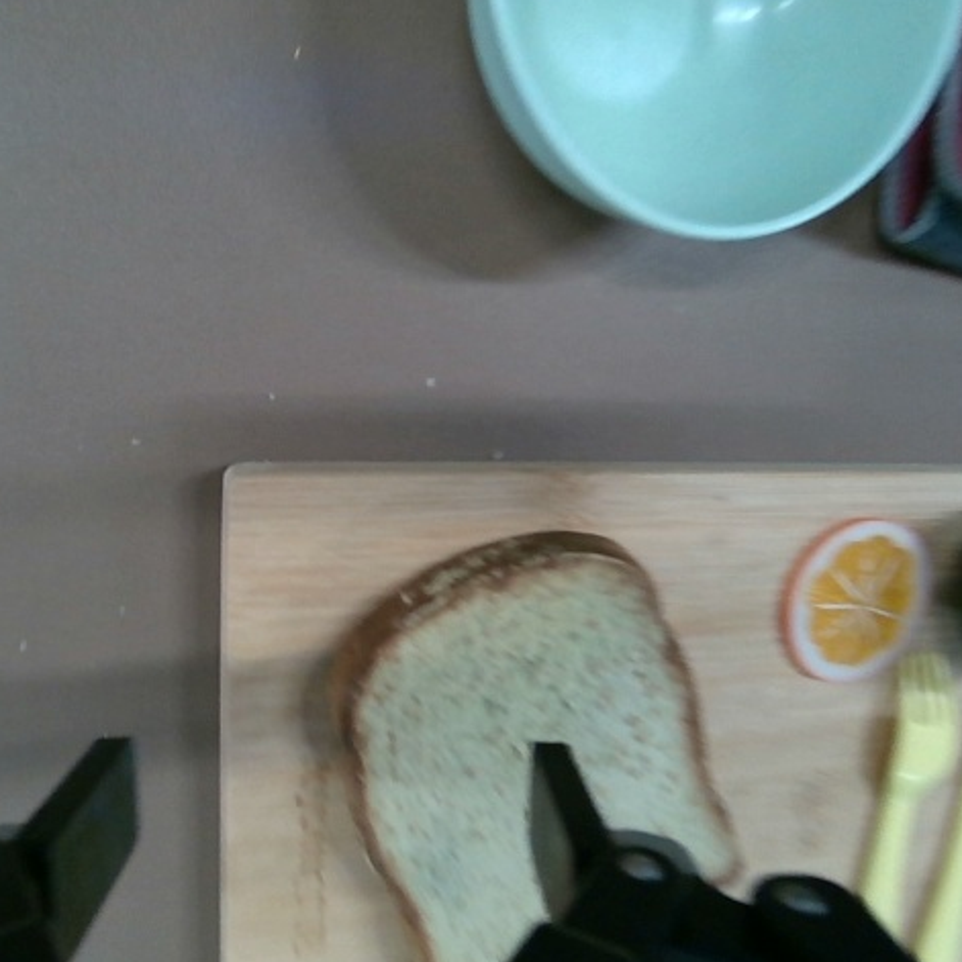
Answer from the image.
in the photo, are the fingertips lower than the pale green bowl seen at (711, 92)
yes
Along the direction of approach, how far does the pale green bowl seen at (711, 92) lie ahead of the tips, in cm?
7.3 cm
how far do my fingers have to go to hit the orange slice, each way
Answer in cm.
17.0 cm right; 0.7 cm up; 10.3 cm forward
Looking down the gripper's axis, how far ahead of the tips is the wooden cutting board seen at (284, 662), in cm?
6.4 cm
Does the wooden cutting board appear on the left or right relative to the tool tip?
left
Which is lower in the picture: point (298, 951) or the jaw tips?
point (298, 951)
